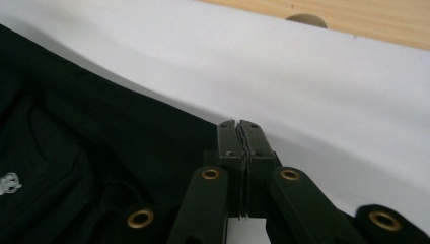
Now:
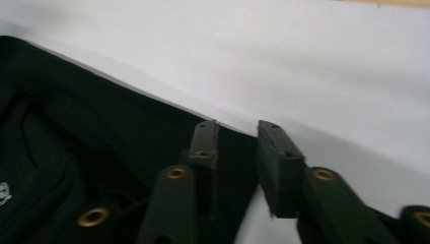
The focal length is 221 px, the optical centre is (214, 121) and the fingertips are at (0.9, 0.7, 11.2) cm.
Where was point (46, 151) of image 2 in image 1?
[55, 144]
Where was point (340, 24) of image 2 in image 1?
[323, 49]
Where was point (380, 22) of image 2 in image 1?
[355, 50]
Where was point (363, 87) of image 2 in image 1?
[339, 102]
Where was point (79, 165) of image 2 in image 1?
[89, 157]
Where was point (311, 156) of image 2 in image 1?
[295, 158]
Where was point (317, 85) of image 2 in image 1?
[302, 98]
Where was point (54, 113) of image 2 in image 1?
[57, 108]
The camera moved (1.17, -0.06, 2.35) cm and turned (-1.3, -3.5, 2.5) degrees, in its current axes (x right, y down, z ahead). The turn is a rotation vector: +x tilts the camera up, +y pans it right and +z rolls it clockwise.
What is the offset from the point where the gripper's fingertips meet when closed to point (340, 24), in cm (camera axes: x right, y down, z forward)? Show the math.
In image 1: (323, 49)
Lens distortion: small
Corrected for the turn = (323, 49) rotated by (1.3, 3.5, -2.5) degrees = (338, 36)
Shift in y = 36 - 24 = 12 px
Pixels from centre = 36 - 121 = -85 px
Depth = (focal length × move down - pixels from centre × move ahead) / shift = (221 × (-0.06) - (-85) × 2.35) / 12 = (-13.26 - (-199.75)) / 12 = 186.49 / 12 = 15.5 cm
Right of the camera = (x - centre x) × depth / focal length = (340 - 214) × 15.5 / 221 = 8.8 cm
Down from the camera = (y - centre y) × depth / focal length = (24 - 121) × 15.5 / 221 = -6.8 cm
From the fingertips = (right, down, depth) - fingertips = (8.8, -6.8, 15.5) - (0.9, 0.7, 11.2) = (7.9, -7.5, 4.3) cm
Between the fingers? no
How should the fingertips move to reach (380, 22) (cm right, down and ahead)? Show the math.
In image 1: (355, 50)
Lens distortion: small
Corrected for the turn = (355, 50) rotated by (1.3, 3.5, -2.5) degrees = (372, 35)
Shift in y = 35 - 22 = 13 px
Pixels from centre = 35 - 121 = -86 px
Depth = (focal length × move down - pixels from centre × move ahead) / shift = (221 × (-0.06) - (-86) × 2.35) / 13 = (-13.26 - (-202.1)) / 13 = 188.84 / 13 = 14.5 cm
Right of the camera ≈ 11.0 cm
Down from the camera ≈ -6.6 cm
From the fingertips = (right, down, depth) - fingertips = (11.0, -6.6, 14.5) - (0.9, 0.7, 11.2) = (10.1, -7.3, 3.3) cm
Between the fingers? no
